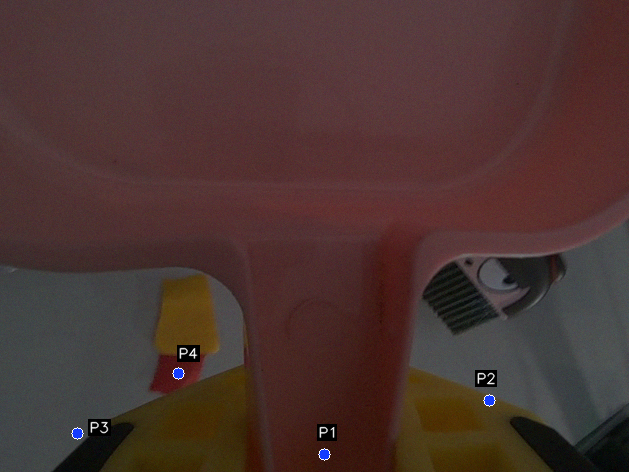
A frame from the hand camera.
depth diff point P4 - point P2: 0.24 metres.
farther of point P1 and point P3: Point P3.
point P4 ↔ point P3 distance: 0.08 metres.
